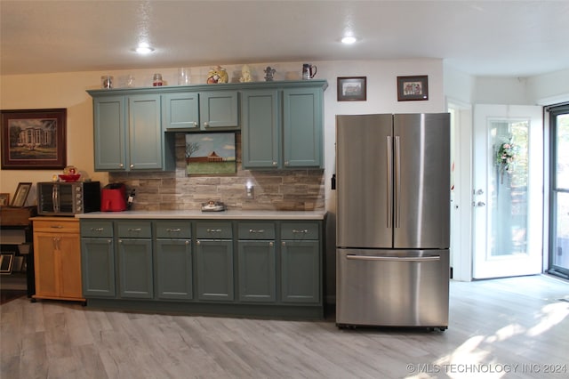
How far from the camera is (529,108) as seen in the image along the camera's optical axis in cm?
493

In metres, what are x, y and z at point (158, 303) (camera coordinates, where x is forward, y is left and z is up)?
(3.98, 1.25, -1.14)

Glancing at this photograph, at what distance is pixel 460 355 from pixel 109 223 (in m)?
3.31

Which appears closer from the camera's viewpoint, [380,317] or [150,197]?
[380,317]

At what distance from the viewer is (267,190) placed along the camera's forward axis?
4270 millimetres

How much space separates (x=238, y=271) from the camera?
377 centimetres

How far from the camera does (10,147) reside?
4.70 metres

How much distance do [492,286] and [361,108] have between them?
2.58m

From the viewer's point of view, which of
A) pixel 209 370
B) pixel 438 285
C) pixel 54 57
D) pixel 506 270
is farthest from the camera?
pixel 506 270

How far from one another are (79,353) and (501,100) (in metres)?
5.32

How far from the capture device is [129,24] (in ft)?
10.2

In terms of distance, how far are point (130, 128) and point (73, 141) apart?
92cm

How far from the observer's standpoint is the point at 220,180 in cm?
435

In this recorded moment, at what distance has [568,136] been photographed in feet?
15.9

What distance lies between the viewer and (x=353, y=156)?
3326 millimetres

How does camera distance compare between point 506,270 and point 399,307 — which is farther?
point 506,270

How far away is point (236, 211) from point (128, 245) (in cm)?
111

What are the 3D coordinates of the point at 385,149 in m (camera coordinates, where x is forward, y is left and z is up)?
(3.28, -0.83, 0.33)

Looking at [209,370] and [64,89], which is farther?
[64,89]

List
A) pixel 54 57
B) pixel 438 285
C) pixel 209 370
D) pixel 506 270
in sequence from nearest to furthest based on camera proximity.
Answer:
1. pixel 209 370
2. pixel 438 285
3. pixel 54 57
4. pixel 506 270

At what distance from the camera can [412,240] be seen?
3.29 metres

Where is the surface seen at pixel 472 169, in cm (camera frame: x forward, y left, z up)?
(480, -226, 24)

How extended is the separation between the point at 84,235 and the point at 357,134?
286cm
